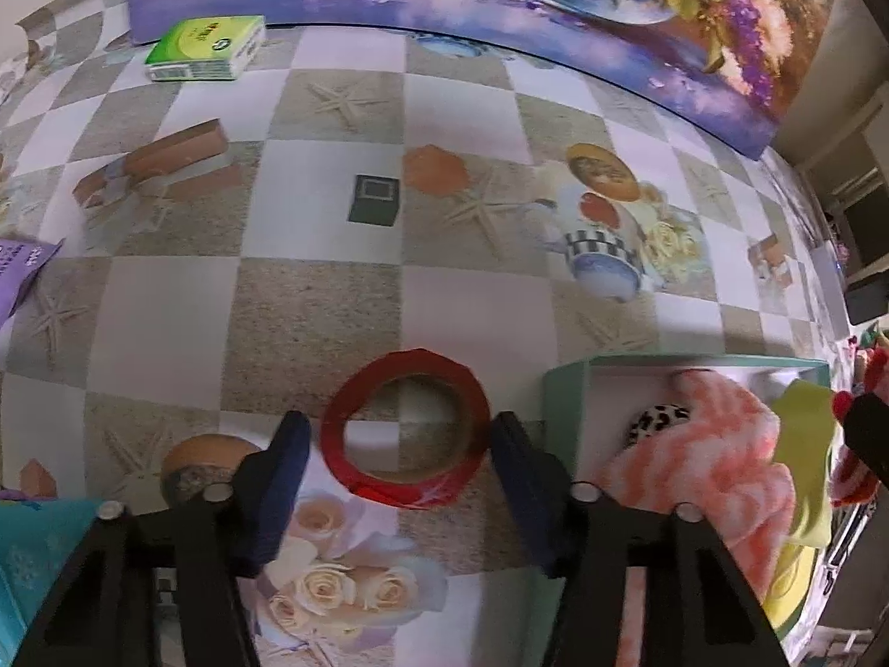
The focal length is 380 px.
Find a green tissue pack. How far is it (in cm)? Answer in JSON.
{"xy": [207, 49], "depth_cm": 15.2}
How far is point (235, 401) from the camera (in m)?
0.130
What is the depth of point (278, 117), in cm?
16.7
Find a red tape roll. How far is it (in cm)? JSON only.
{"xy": [404, 423], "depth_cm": 13.6}
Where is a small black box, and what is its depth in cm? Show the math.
Location: (374, 199)
Endpoints: (353, 197), (399, 203)
Span in the image = sqrt((399 - 353)**2 + (203 - 197)**2) = 46 px
Real span ~ 2.0 cm
Distance from the camera = focal length * real span / span in the image = 380 * 2.0 / 46 = 16.5 cm
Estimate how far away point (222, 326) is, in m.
0.137
